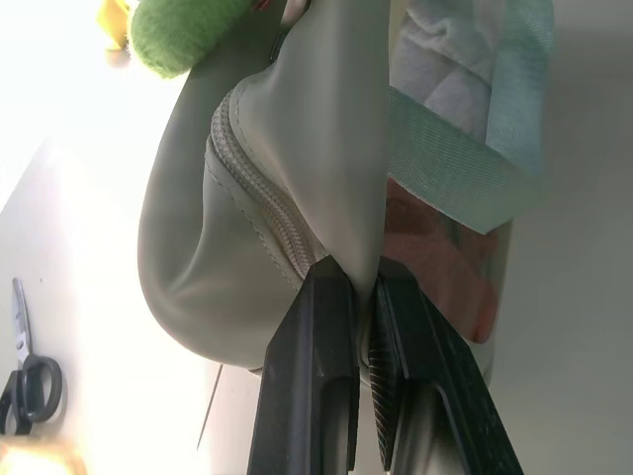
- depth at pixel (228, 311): 11.3 cm.
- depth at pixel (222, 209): 10.4 cm.
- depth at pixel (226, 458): 23.2 cm.
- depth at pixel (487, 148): 12.3 cm.
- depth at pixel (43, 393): 31.9 cm.
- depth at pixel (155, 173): 12.3 cm.
